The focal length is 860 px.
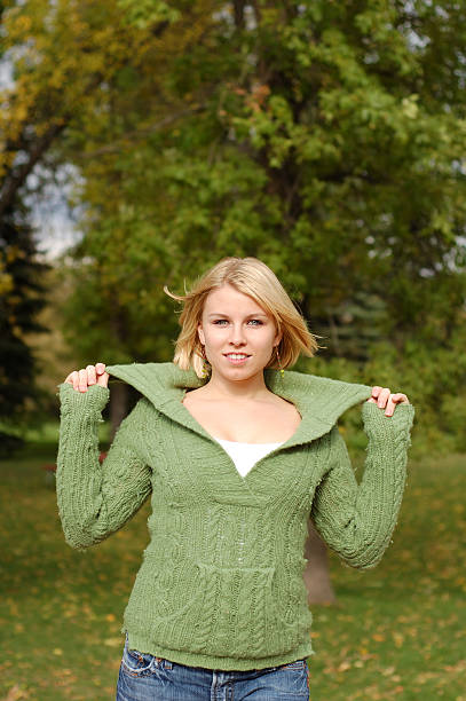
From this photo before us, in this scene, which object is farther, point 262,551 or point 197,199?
point 197,199

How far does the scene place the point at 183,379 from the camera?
2.63 meters

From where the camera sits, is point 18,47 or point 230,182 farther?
point 18,47

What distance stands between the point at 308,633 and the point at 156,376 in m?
0.87

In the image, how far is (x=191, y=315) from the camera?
8.43 ft

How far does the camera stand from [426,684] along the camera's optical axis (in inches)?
251

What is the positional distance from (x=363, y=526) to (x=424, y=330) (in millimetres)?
5928

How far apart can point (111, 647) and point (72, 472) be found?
5422 mm

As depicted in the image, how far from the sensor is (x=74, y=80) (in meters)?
9.57

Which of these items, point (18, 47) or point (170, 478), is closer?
point (170, 478)

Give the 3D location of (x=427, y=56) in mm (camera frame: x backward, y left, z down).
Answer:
(-8141, -1845, -2784)

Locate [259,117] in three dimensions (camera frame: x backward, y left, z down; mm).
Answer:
(-7238, -222, -1964)

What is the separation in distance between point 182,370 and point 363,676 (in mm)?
4871

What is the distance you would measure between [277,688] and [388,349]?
5.93 m

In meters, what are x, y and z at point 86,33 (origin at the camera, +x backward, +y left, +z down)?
(-9.70, 1.66, -3.58)

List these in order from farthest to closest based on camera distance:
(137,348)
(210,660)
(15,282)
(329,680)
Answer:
1. (15,282)
2. (137,348)
3. (329,680)
4. (210,660)

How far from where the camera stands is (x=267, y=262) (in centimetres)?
750

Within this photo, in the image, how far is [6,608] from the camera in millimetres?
8328

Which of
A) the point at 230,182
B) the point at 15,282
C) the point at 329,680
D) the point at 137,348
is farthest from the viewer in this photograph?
the point at 15,282

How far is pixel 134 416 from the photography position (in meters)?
2.47

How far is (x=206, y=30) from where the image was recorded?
34.3 feet

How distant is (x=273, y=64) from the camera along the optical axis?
8.03 meters

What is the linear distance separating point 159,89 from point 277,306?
10.9 meters
